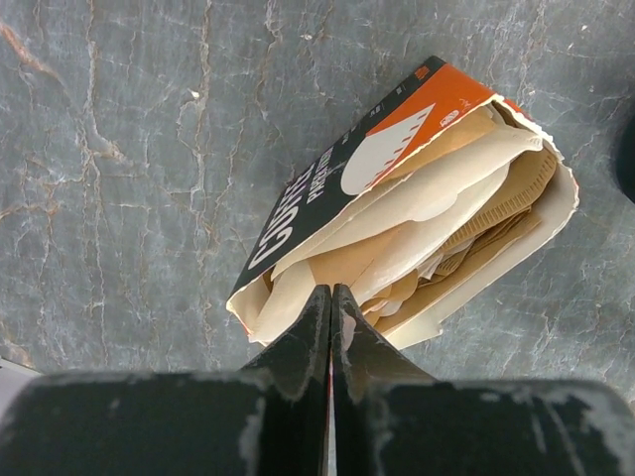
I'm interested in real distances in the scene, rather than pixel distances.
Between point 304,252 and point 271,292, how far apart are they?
1.18 inches

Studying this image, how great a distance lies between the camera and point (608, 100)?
24.3 cm

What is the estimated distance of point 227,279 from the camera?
0.335 m

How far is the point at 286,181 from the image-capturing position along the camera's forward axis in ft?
0.959

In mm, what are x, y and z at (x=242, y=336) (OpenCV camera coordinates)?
(-62, 82, 361)

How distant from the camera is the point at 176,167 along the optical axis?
0.978 feet

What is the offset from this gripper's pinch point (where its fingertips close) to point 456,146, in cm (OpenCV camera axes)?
(4.3, -5.0, -0.5)

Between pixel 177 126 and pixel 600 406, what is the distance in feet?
0.955

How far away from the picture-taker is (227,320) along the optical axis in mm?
354

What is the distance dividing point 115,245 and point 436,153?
27.3 cm

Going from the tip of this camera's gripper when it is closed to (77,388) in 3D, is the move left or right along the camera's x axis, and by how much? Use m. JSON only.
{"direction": "left", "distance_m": 0.024}

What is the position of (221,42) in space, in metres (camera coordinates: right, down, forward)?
(-0.057, -0.117, 0.258)

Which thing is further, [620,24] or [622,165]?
[622,165]

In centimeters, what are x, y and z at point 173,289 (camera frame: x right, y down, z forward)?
(-11.4, 4.1, 34.7)

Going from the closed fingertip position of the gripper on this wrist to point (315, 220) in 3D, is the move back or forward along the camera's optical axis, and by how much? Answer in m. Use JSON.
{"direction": "forward", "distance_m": 0.022}

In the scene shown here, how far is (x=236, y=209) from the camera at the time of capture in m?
0.307

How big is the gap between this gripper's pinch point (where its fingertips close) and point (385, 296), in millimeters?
37

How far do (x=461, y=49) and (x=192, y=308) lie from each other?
0.892 feet

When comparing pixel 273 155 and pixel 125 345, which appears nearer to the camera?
pixel 273 155

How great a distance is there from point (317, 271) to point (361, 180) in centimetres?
3.9

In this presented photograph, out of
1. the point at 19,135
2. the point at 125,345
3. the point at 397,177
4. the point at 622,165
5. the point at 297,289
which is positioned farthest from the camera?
the point at 125,345

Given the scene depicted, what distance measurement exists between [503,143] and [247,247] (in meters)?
0.218

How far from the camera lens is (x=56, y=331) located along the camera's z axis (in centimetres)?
38.4

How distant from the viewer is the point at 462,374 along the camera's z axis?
1.149 ft

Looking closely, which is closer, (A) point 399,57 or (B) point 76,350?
(A) point 399,57

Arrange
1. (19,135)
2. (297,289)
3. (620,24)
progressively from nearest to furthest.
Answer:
(297,289) < (620,24) < (19,135)

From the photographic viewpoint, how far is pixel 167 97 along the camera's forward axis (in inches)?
10.92
